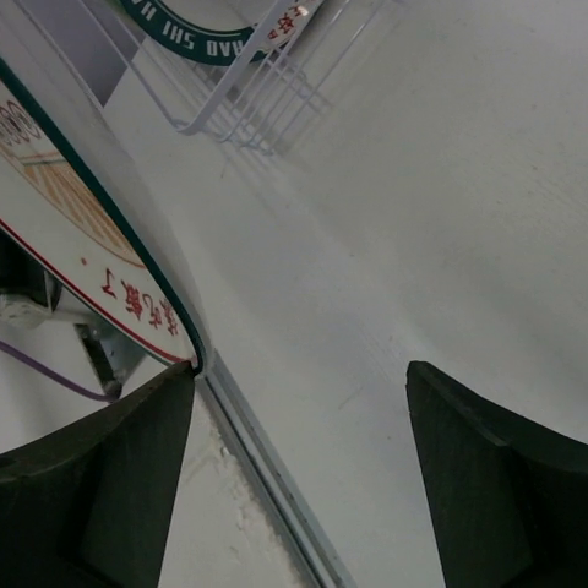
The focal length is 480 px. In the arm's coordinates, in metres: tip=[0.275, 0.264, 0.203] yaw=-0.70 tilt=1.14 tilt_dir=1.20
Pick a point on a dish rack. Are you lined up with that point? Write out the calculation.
Dish rack: at (248, 103)
Where the gripper would land if lowered straight down: (485, 381)
Error right in the picture ≈ -0.205 m
Error up in the picture ≈ 0.278 m
Picture right, in the arm's axes = (cos(yaw), sin(yaw)) = (cos(-0.70), sin(-0.70)) = (0.765, -0.644)
Picture up, in the arm's axes = (-sin(yaw), cos(yaw)) = (0.644, 0.765)
Move = error right × picture right + error up × picture up = -0.205 × (0.765, -0.644) + 0.278 × (0.644, 0.765) = (0.022, 0.345) m
Goal = tip + move = (0.275, 0.264) + (0.022, 0.345) = (0.297, 0.609) m
Distance to move = √(0.022² + 0.345²) = 0.346 m
Lined up (within 0.02 m)? 0.346 ≥ 0.02, so no
